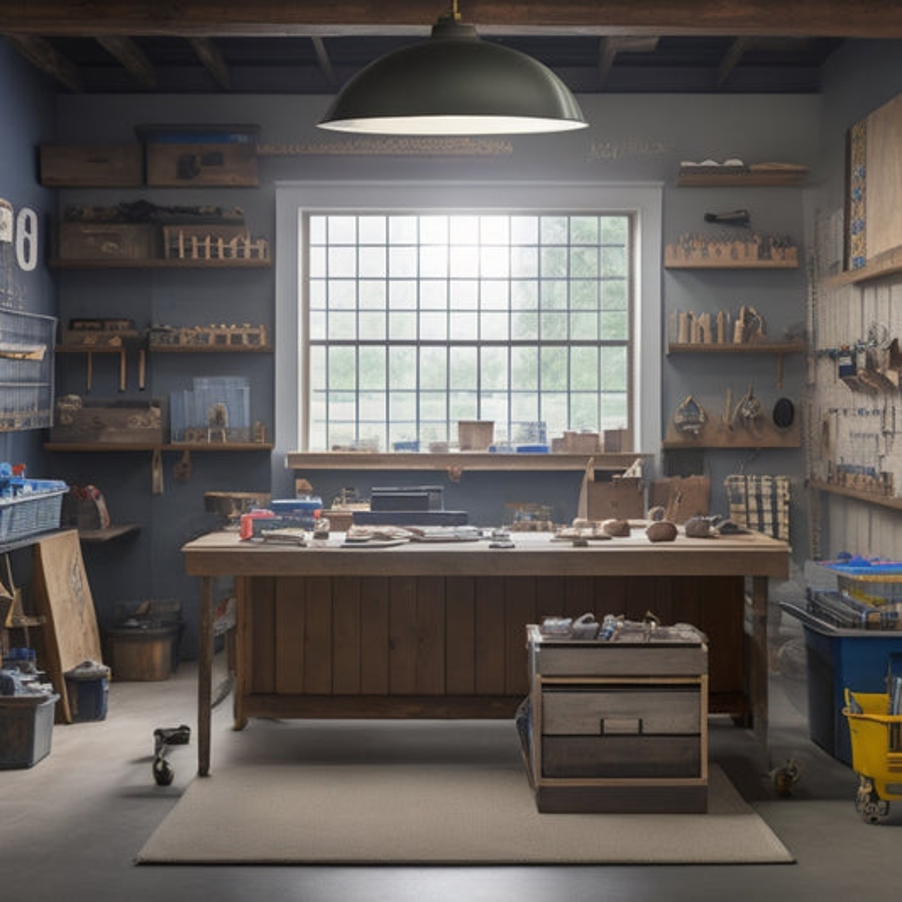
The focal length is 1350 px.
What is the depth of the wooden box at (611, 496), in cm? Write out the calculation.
Edge pixels: (579, 499), (645, 497)
True span ≈ 36.8 cm
Apparent span = sqrt((645 - 579)^2 + (499 - 497)^2) = 66 px
Distance from the camera = focal length * true span / apparent span = 1350 * 36.8 / 66 = 752.7 cm
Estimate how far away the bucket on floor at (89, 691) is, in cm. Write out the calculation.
Edge pixels: (87, 660), (87, 722)
True span ≈ 31.5 cm
Apparent span = 722 - 660 = 62 px
Distance from the camera = focal length * true span / apparent span = 1350 * 31.5 / 62 = 685.9 cm
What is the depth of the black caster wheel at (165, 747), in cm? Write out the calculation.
Edge pixels: (172, 726), (169, 786)
True span ≈ 25.9 cm
Apparent span = sqrt((172 - 169)^2 + (786 - 726)^2) = 60 px
Distance from the camera = focal length * true span / apparent span = 1350 * 25.9 / 60 = 582.8 cm
